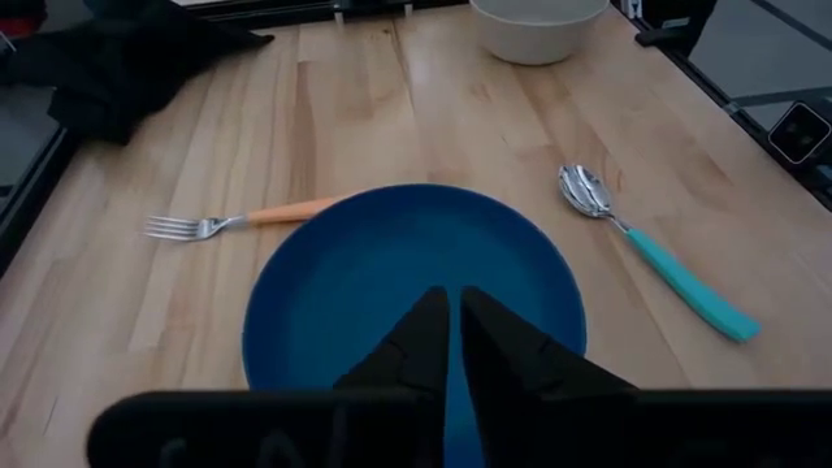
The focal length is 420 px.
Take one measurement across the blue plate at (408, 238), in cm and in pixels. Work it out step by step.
True size: about 19.6 cm
Opposite edges: (250, 300), (563, 260)
Size in the image = sqrt((563 - 250)^2 + (300 - 260)^2) = 316 px
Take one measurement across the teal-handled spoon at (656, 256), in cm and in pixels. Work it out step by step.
True size: about 18.5 cm
Opposite edges: (560, 170), (748, 338)
Size in the image = sqrt((748 - 560)^2 + (338 - 170)^2) = 252 px
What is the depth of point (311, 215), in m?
0.356
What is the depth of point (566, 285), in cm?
25.2
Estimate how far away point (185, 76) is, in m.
0.574
